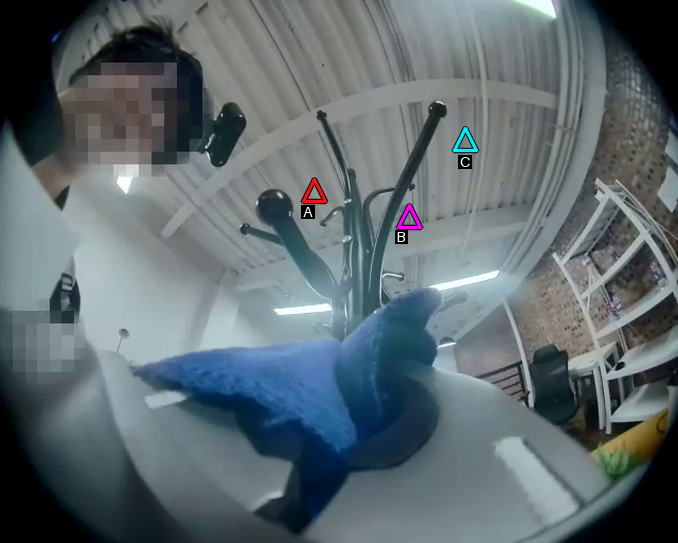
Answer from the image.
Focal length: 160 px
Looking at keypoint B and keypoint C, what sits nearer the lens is keypoint C.
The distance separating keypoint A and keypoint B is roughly 4.1 feet.
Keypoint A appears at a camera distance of 5.6 feet.
